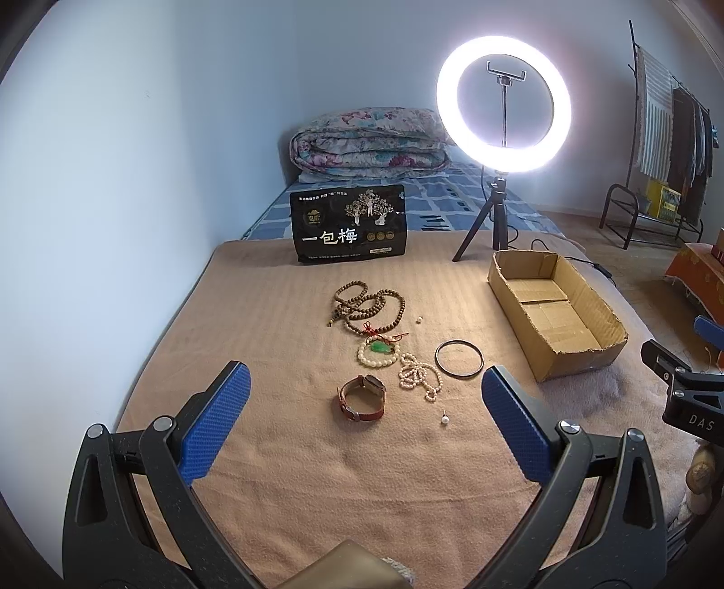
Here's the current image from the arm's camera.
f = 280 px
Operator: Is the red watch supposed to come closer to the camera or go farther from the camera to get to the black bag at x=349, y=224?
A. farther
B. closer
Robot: A
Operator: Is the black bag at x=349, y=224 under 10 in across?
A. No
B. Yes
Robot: B
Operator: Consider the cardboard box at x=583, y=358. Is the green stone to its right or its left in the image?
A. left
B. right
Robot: A
